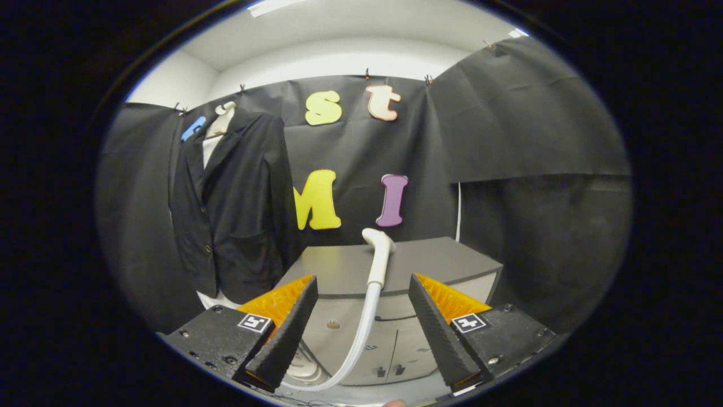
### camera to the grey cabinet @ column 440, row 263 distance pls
About 44.0 centimeters.

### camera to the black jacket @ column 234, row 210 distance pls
About 36.2 centimeters.

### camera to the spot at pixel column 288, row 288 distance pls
About 11.0 centimeters.

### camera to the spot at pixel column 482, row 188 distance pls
About 73.1 centimeters.

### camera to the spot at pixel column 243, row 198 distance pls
About 37.0 centimeters.

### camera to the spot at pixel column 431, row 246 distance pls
About 58.4 centimeters.

